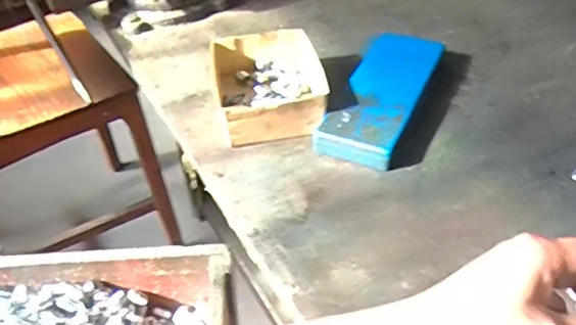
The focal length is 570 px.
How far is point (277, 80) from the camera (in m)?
0.67
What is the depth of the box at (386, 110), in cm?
68.7
